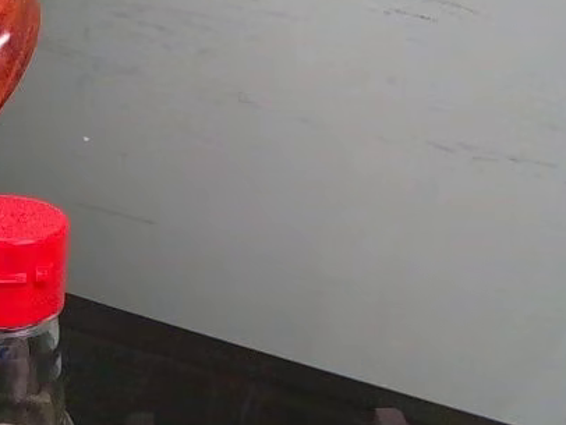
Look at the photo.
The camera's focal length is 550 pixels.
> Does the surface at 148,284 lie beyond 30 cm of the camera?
Yes.
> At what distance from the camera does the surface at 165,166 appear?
68.8 cm.
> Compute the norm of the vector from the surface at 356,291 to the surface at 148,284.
27.9 cm.
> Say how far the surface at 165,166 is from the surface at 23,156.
19.9 cm.
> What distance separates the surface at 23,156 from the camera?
70.4 cm.
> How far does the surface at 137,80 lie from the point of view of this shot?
65.9 cm.
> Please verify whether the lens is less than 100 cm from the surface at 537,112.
Yes.
